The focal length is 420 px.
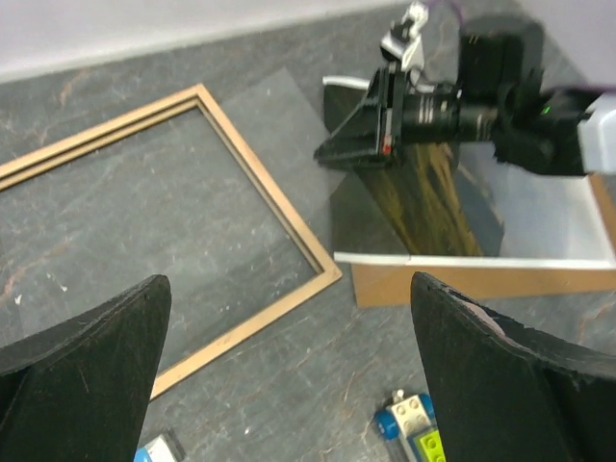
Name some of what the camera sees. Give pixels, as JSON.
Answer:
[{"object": "clear sheet", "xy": [289, 120]}]

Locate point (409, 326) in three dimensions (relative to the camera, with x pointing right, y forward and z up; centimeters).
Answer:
(12.0, 49.8, -11.4)

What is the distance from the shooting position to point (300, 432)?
43.2cm

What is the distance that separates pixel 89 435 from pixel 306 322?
401 mm

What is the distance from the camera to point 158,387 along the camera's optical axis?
413 mm

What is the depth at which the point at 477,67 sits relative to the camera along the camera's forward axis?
38.5 centimetres

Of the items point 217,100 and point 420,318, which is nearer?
point 420,318

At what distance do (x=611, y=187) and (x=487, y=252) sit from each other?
25.2 centimetres

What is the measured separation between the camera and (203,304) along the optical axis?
1.548ft

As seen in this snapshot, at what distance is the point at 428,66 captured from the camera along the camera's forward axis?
68.6cm

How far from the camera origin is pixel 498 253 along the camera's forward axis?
554mm

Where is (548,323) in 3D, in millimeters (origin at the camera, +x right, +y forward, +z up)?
(299, 525, -116)

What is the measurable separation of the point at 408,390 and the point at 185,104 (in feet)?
1.532

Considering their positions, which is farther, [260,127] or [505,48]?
[260,127]

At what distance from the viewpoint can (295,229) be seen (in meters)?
0.510

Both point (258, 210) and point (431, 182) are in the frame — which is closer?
point (258, 210)

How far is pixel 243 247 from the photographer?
1.666ft

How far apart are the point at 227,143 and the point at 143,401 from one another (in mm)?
479
